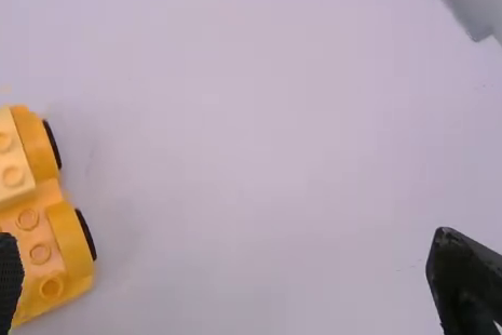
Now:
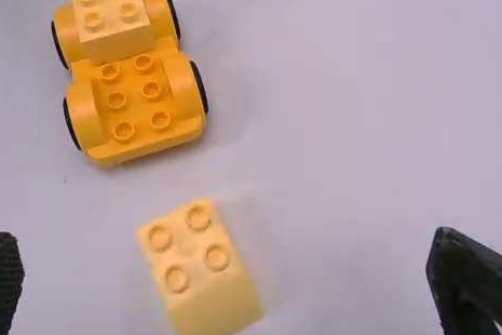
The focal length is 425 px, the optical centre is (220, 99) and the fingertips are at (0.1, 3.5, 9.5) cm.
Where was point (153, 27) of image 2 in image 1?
[36, 176]
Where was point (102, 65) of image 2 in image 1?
out of view
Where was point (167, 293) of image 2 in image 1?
out of view
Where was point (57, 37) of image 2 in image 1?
out of view
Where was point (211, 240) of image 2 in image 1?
out of view
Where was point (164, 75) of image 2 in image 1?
[51, 231]
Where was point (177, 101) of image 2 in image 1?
[67, 261]
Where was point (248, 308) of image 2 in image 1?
out of view
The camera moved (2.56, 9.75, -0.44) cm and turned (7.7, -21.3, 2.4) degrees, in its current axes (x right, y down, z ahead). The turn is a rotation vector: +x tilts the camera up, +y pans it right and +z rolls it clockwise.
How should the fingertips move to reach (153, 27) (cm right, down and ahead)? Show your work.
Same point in image 1: (36, 176)
Lens distortion: small
Without the rotation = (36, 176) rotated by (-7.7, 21.3, -2.4) degrees = (206, 233)
Shift in y = 233 − 27 = 206 px
Pixels from centre = 233 − 99 = 134 px
Depth = (focal length × move down − pixels from centre × move ahead) ÷ shift = (425 × 9.75 − 134 × (-0.44)) ÷ 206 = (4143.75 − (-58.96)) ÷ 206 = 4202.71 ÷ 206 = 20.4 cm
Right of the camera = (x − centre x) × depth ÷ focal length = (153 − 220) × 20.4 ÷ 425 = -3.2 cm
Down from the camera = (y − centre y) × depth ÷ focal length = (27 − 99) × 20.4 ÷ 425 = -3.5 cm
Offset = (right, down, depth) − fingertips = (-3.2, -3.5, 20.4) − (0.1, 3.5, 9.5) = (-3.3, -7.0, 10.9) cm
If I closed now, would that point be between the fingertips? no
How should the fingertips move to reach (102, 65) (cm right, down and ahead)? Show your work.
Same point in image 1: out of view, so can't triangulate
Depth ≈ 20.1 cm
Right of the camera = (x − centre x) × depth ÷ focal length = (102 − 220) × 20.1 ÷ 425 = -5.6 cm
Down from the camera = (y − centre y) × depth ÷ focal length = (65 − 99) × 20.1 ÷ 425 = -1.6 cm
Offset = (right, down, depth) − fingertips = (-5.6, -1.6, 20.1) − (0.1, 3.5, 9.5) = (-5.7, -5.1, 10.6) cm
If I closed now, would that point be between the fingertips? no
